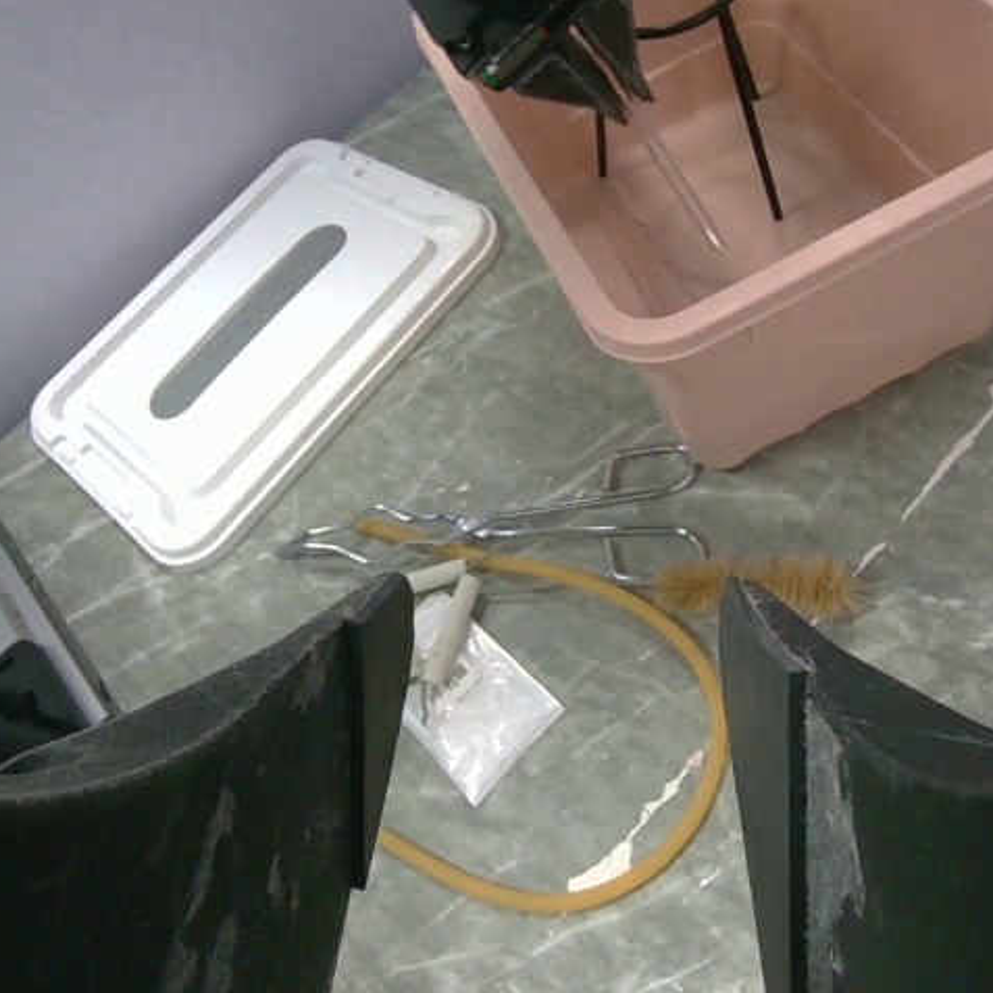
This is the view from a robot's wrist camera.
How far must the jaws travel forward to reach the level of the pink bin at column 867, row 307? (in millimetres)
208 millimetres

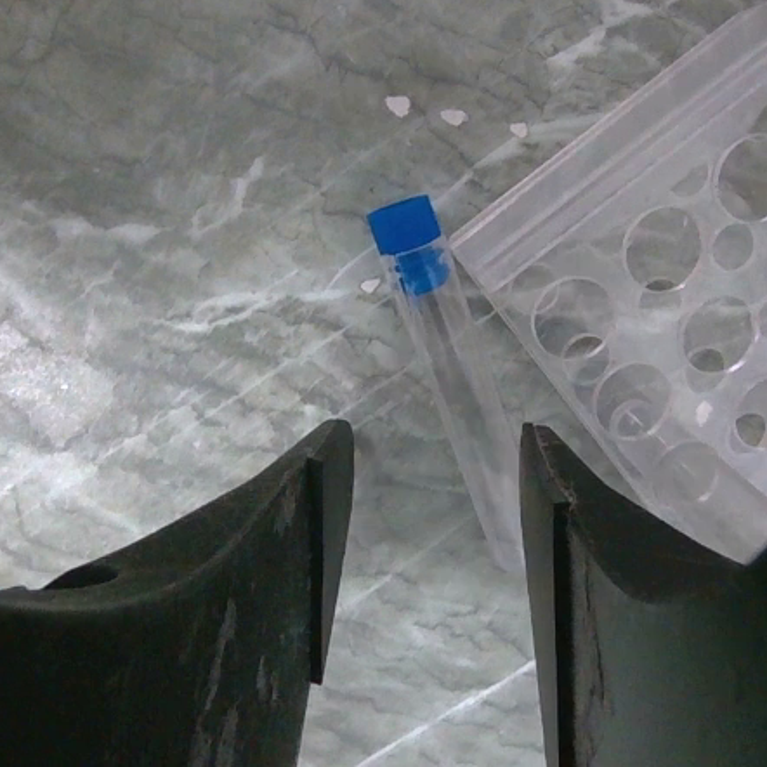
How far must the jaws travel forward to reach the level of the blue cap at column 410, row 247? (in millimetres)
25 millimetres

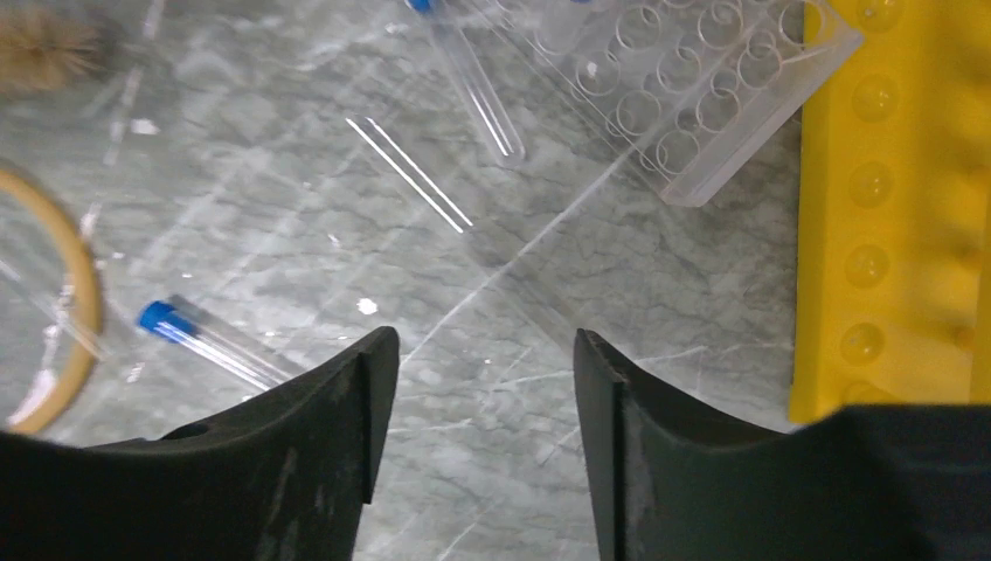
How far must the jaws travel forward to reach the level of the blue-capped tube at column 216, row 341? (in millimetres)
35 millimetres

